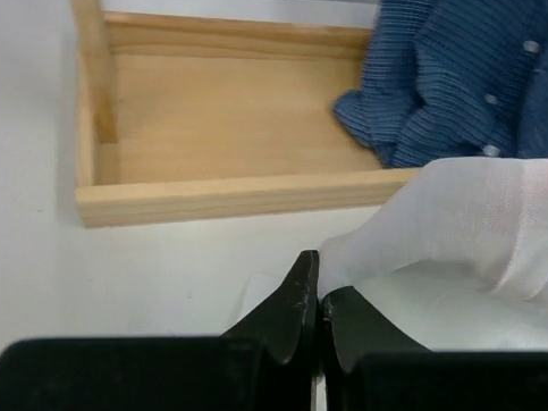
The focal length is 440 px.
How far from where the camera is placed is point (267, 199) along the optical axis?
440 mm

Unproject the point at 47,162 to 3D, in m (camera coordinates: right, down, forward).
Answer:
(-0.221, -0.042, 0.453)

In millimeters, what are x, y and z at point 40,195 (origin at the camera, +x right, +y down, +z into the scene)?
(-219, -9, 436)

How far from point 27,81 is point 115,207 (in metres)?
0.20

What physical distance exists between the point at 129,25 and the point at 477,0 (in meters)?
0.39

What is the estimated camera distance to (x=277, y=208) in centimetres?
46.2

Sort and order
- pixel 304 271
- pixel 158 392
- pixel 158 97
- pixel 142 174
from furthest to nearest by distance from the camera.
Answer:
pixel 158 97 → pixel 142 174 → pixel 304 271 → pixel 158 392

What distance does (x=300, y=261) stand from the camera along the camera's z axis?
0.13 metres

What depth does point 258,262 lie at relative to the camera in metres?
0.44

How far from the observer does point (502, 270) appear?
148mm

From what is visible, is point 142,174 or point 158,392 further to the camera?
point 142,174

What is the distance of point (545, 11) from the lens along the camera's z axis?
420mm

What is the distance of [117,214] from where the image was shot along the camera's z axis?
0.41m

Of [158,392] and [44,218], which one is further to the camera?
[44,218]

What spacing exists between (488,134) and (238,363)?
0.52m

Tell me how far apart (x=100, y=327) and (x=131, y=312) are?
2.6 centimetres

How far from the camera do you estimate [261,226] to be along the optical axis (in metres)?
0.46

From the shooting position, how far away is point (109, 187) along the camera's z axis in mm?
397

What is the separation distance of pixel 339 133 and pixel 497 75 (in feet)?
0.66

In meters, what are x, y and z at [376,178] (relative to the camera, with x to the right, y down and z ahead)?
(0.107, -0.028, 0.454)

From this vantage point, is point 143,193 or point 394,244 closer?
point 394,244

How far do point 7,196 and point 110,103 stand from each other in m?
0.13

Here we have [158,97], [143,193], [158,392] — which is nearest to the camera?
[158,392]
